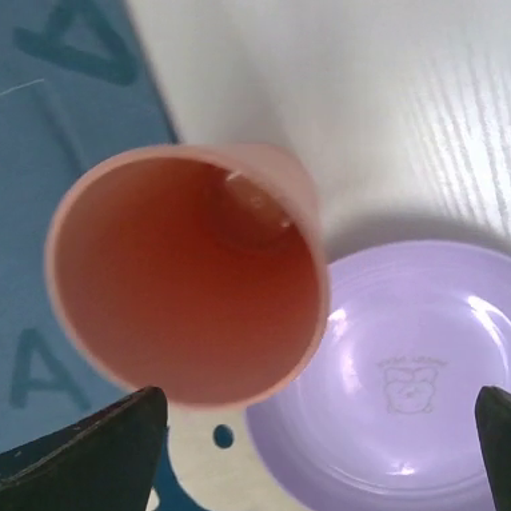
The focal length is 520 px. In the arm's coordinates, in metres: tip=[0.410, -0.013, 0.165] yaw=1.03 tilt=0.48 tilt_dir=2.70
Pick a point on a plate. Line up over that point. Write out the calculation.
Plate: at (368, 438)
Going straight down, the gripper lands at: (335, 261)
Gap right in the picture ≈ 0.021 m
Gap up in the picture ≈ -0.121 m
Picture right, in the arm's axes = (cos(yaw), sin(yaw)) = (cos(1.03), sin(1.03)) = (0.515, 0.857)
Picture up, in the arm's axes = (-sin(yaw), cos(yaw)) = (-0.857, 0.515)
Move = gap right × picture right + gap up × picture up = 0.021 × (0.515, 0.857) + (-0.121) × (-0.857, 0.515) = (0.115, -0.044) m
Target = tip + move = (0.410, -0.013) + (0.115, -0.044) = (0.525, -0.057) m
Length of the move = √(0.115² + (-0.044)²) = 0.123 m
Lined up before moving (within 0.02 m)? 0.123 ≥ 0.02, so no
